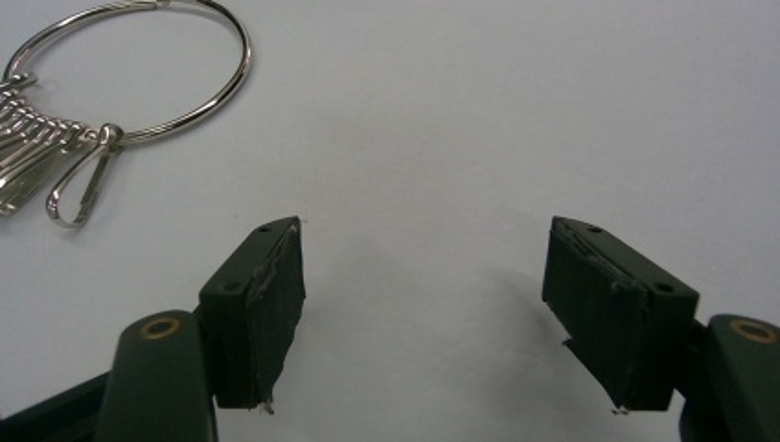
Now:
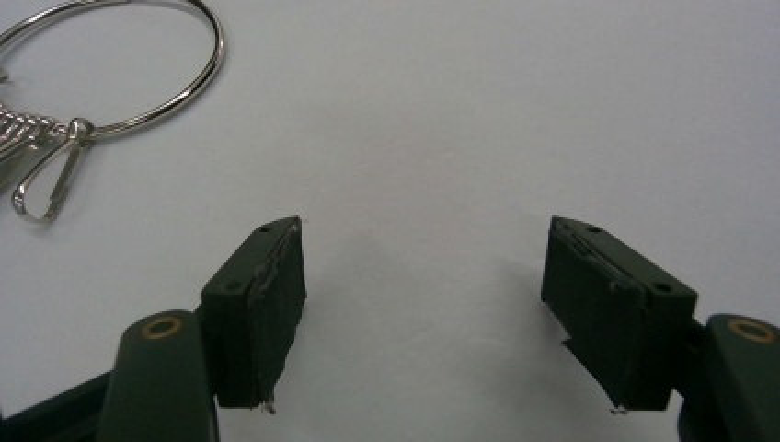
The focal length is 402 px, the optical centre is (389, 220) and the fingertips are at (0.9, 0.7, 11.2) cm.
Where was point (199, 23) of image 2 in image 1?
[226, 31]
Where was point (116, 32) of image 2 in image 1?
[144, 38]
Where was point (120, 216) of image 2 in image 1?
[149, 222]
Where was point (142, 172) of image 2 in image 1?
[171, 179]
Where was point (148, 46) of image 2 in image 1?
[175, 54]
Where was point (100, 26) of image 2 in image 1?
[128, 31]
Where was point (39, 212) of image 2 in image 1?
[70, 217]
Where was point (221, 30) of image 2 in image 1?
[249, 39]
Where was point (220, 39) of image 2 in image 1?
[248, 48]
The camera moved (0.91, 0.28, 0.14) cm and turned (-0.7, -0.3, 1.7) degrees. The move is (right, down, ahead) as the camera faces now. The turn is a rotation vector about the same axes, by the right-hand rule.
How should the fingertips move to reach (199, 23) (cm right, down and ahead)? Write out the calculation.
In image 1: (226, 31)
Lens distortion: small
Corrected for the turn = (226, 31) rotated by (0.7, 0.3, -1.7) degrees = (222, 30)
Shift in x = 222 - 199 = 23 px
Pixels from centre = 222 - 389 = -167 px
Depth = (focal length * move right - pixels from centre * move ahead) / shift = (402 * 0.91 - (-167) * 0.14) / 23 = (365.82 - (-23.38)) / 23 = 389.2 / 23 = 16.9 cm
Right of the camera ≈ -8.1 cm
Down from the camera ≈ -8.4 cm
From the fingertips = (right, down, depth) - fingertips = (-8.1, -8.4, 16.9) - (0.9, 0.7, 11.2) = (-9.0, -9.1, 5.7) cm
Between the fingers? no
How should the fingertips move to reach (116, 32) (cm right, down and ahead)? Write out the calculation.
In image 1: (144, 38)
Lens distortion: small
Corrected for the turn = (144, 38) rotated by (0.7, 0.3, -1.7) degrees = (140, 40)
Shift in x = 140 - 116 = 24 px
Pixels from centre = 140 - 389 = -249 px
Depth = (focal length * move right - pixels from centre * move ahead) / shift = (402 * 0.91 - (-249) * 0.14) / 24 = (365.82 - (-34.86)) / 24 = 400.68 / 24 = 16.7 cm
Right of the camera ≈ -11.5 cm
Down from the camera ≈ -7.9 cm
From the fingertips = (right, down, depth) - fingertips = (-11.5, -7.9, 16.7) - (0.9, 0.7, 11.2) = (-12.4, -8.6, 5.5) cm
Between the fingers? no
